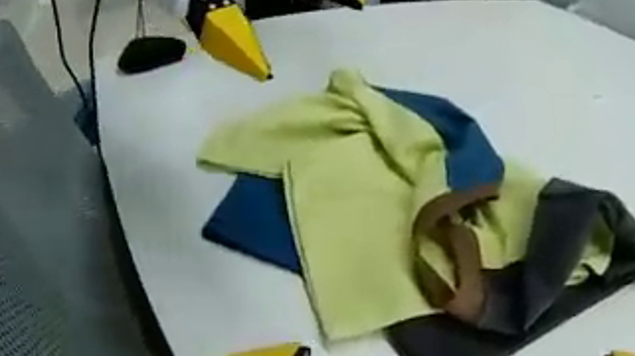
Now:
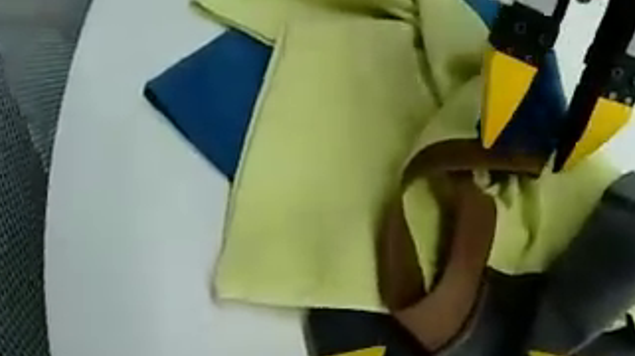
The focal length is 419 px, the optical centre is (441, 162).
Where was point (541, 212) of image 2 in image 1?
[503, 224]
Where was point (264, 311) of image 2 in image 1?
[361, 340]
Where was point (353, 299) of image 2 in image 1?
[412, 311]
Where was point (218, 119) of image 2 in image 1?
[270, 237]
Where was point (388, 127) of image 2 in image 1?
[388, 205]
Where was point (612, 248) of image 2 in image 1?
[555, 226]
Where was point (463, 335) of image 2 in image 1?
[486, 310]
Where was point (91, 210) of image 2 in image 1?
[207, 324]
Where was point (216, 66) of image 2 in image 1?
[246, 202]
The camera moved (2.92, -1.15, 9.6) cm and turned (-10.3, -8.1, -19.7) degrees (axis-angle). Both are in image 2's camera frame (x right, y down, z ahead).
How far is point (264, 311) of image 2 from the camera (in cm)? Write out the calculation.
In image 1: (361, 340)
Lens distortion: too large to triangulate
Depth by eye: about 14.1 cm
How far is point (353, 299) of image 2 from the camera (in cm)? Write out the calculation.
In image 1: (412, 311)
Lens distortion: too large to triangulate
Depth by eye: about 14.6 cm
